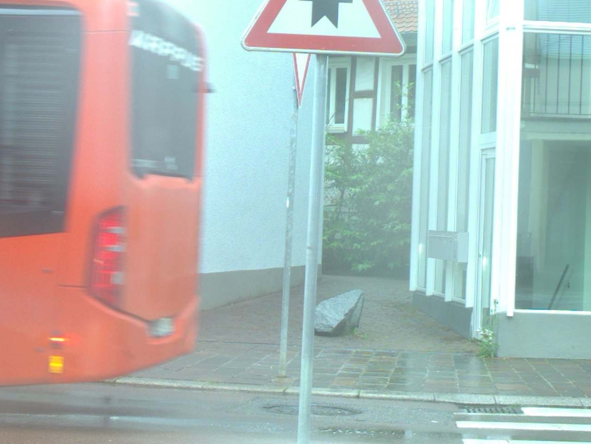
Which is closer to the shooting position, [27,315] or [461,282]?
[27,315]

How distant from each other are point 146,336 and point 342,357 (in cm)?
605

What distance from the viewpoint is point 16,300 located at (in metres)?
10.3

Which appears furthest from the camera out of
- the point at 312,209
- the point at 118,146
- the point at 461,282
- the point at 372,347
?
the point at 312,209

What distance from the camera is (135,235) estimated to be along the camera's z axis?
1016 centimetres

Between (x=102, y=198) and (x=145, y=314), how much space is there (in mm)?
824

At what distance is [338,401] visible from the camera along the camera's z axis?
13199mm

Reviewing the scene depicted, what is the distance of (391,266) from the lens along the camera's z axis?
26.3 m

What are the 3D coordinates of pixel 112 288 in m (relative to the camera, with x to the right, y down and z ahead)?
(-1.19, 0.43, 10.17)

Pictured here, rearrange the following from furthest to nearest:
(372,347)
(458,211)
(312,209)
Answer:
(312,209)
(458,211)
(372,347)

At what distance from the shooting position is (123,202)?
10.1m

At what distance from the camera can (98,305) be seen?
10180 millimetres

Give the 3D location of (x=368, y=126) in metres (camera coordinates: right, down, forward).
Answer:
(1.35, -1.77, 29.20)

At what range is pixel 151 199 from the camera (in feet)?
33.2

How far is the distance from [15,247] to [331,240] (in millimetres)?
14497

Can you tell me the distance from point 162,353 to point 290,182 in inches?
485

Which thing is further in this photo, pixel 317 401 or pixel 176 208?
pixel 317 401

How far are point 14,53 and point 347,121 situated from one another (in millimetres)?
19728

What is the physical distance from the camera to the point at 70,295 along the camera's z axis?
33.5ft

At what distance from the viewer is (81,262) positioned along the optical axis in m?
10.2

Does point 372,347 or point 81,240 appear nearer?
point 81,240

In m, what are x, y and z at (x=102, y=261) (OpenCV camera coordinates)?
(-1.25, 0.26, 10.18)

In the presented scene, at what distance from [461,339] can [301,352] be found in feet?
8.21
